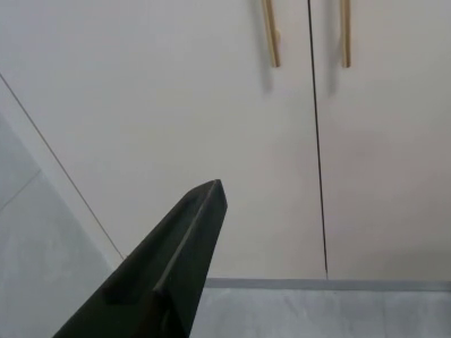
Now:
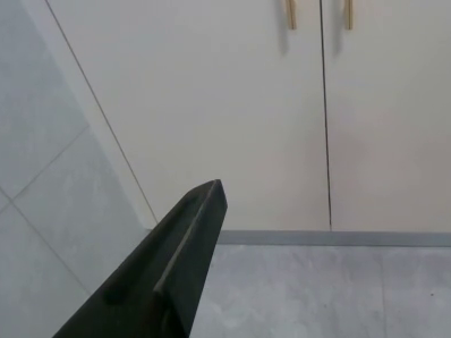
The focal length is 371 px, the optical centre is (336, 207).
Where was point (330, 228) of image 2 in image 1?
[326, 276]
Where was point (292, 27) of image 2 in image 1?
[277, 64]
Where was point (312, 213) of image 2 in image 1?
[304, 258]
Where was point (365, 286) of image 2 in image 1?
out of view
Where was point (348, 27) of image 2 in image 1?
[345, 65]
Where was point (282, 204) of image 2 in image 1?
[271, 253]
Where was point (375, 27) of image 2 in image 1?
[379, 63]
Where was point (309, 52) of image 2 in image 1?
[299, 92]
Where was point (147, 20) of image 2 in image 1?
[98, 55]
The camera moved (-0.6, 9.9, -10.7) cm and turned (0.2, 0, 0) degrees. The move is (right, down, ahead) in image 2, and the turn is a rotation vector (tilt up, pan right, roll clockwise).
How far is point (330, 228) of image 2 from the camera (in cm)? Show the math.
Same point in image 1: (326, 276)
Lens distortion: small
With the camera's turn undone = (326, 276) rotated by (-0.2, 0, 0) degrees = (326, 277)
Parallax in y = 277 − 228 = 49 px
Pixels from centre = 277 − 207 = 70 px
Depth = (focal length × move down − pixels from centre × move ahead) / parallax = (371 × 9.9 − 70 × (-10.7)) / 49 = (3672.9 − (-749)) / 49 = 4421.9 / 49 = 90.2 cm
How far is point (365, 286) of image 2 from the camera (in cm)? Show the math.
Same point in image 1: out of view, so can't triangulate
Estimated depth ≈ 91.5 cm
